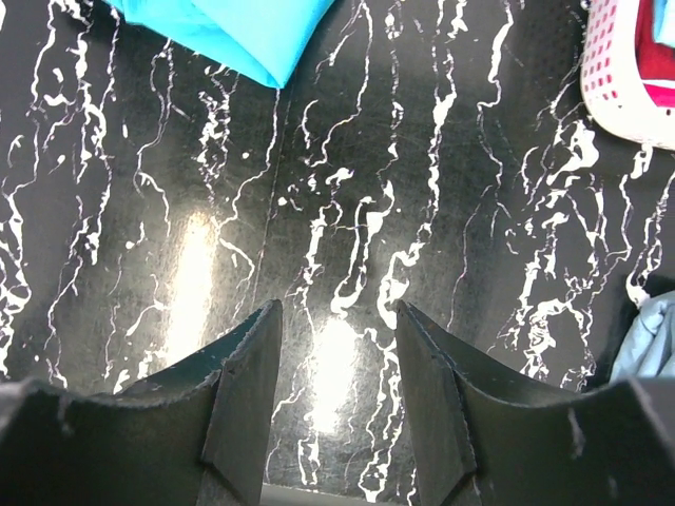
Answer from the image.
Input: how far in front of the tool tip is the white basket at column 617, row 99, along the approach
In cm, please. Tell me briefly.
Output: Looks like 18.8 centimetres.
Input: Sideways move to line up with the white basket at column 617, row 99, please. In cm, please. Tell me briefly.
Output: 19.7 centimetres to the right, more or less.
Input: How far are you from the cloth at column 258, row 37? Measure from the fingertips. In cm, please. Tell me briefly.
Output: Estimated at 23.9 centimetres.
